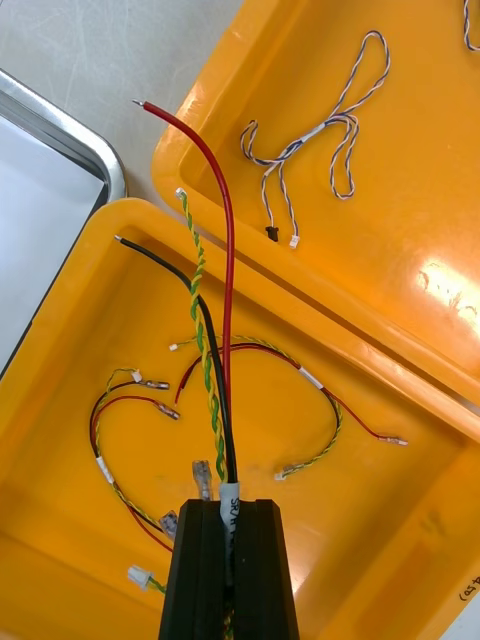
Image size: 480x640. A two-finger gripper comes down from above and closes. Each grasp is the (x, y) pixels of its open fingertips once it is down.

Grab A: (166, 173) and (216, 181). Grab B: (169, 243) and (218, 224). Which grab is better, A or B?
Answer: B

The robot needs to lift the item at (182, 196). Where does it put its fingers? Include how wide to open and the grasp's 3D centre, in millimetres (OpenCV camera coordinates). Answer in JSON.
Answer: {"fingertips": [[169, 231], [213, 216]], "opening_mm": 25, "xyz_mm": [-22, -52, 213]}

